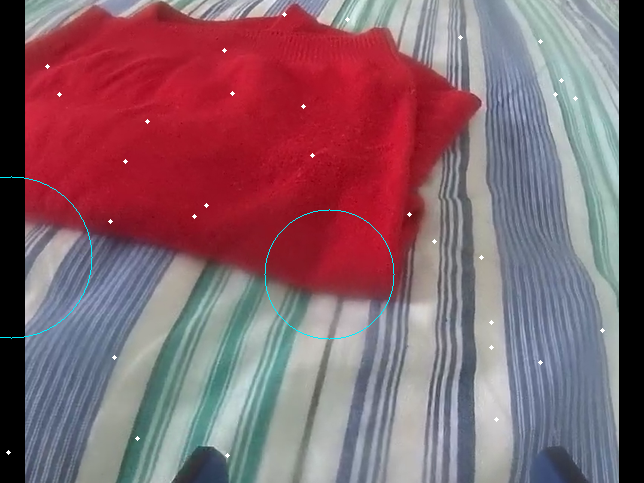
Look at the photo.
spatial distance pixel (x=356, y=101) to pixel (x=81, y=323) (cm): 19.2
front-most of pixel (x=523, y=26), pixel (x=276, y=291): pixel (x=276, y=291)
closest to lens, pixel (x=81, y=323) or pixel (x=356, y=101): pixel (x=81, y=323)
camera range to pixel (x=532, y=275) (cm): 21.4
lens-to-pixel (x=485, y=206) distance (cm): 24.7
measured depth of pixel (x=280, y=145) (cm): 23.5
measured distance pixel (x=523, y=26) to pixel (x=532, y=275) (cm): 40.3
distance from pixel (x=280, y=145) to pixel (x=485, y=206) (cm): 11.5
